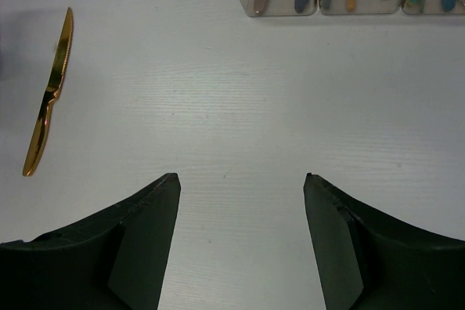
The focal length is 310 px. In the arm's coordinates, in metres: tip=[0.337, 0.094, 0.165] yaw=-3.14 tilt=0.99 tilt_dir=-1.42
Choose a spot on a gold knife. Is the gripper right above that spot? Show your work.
Gold knife: at (52, 93)
Going straight down, the gripper lands at: (278, 177)
Offset right in the image ≈ -0.279 m
Offset up in the image ≈ 0.101 m
Image right, in the arm's axes = (cos(yaw), sin(yaw)) = (cos(-3.14), sin(-3.14)) = (-1.000, -0.002)
Image up, in the arm's axes = (-sin(yaw), cos(yaw)) = (0.002, -1.000)
Move = offset right · image right + offset up · image up = -0.279 · (-1.000, -0.002) + 0.101 · (0.002, -1.000) = (0.279, -0.100) m
New position = tip + move = (0.337, 0.094) + (0.279, -0.100) = (0.616, -0.006) m
Length of the move = √(0.279² + (-0.100)²) = 0.296 m
Lined up (within 0.02 m)? 0.296 ≥ 0.02, so no
